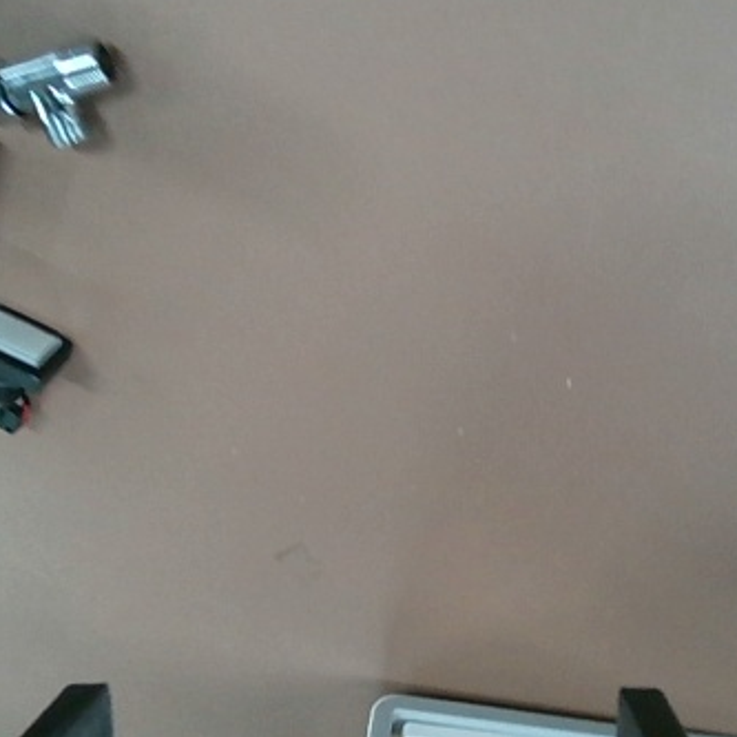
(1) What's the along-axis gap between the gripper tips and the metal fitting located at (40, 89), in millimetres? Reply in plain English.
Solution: Measured along the approach axis, the fingertips are short of the metal fitting located at (40, 89) by 211 millimetres.
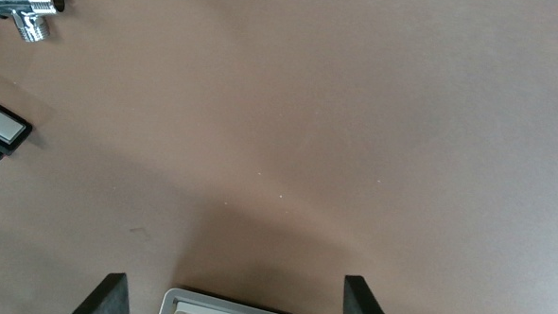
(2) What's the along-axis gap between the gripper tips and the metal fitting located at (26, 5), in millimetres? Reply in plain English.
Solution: Measured along the approach axis, the fingertips are short of the metal fitting located at (26, 5) by 102 millimetres.
